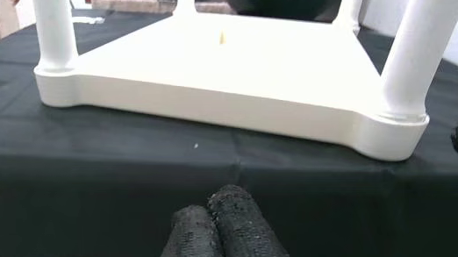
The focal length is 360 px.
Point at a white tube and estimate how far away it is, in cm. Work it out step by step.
Pixel: (434, 8)
Endpoints: (396, 35), (443, 51)
Size in pixels = sqrt((443 - 396)^2 + (51 - 35)^2) = 50 px
True size ≈ 3.8 cm
Distance = focal length * true size / size in pixels = 360 * 3.8 / 50 = 27.4 cm
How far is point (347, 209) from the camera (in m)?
0.322
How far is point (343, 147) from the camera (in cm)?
34.5
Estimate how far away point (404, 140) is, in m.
0.313
